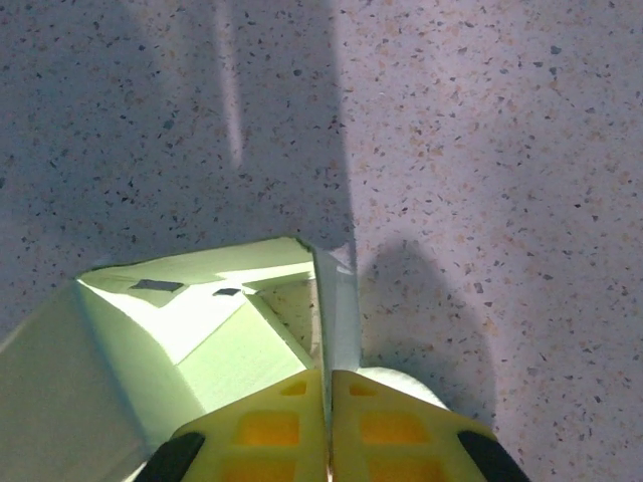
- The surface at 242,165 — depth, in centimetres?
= 17.4
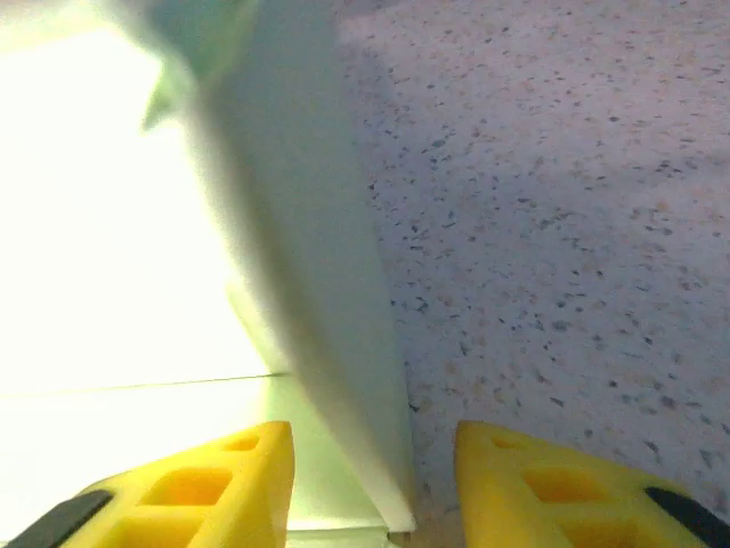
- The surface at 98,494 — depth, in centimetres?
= 6.3
